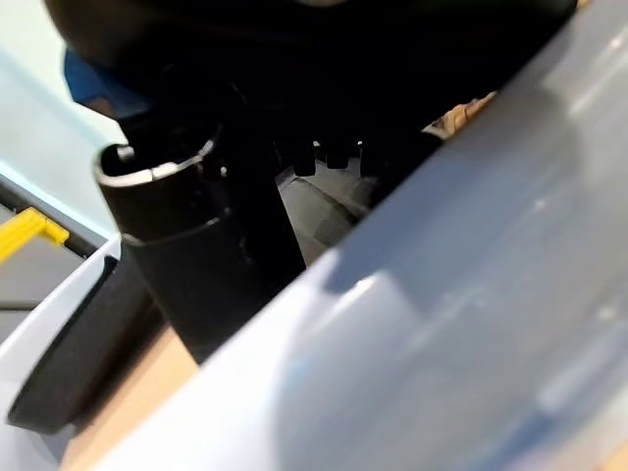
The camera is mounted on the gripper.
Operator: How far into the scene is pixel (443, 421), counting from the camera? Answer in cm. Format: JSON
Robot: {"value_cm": 5.1}
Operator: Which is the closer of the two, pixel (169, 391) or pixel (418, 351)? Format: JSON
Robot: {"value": "pixel (418, 351)"}
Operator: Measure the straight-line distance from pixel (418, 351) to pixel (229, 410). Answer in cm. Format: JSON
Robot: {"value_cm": 3.4}
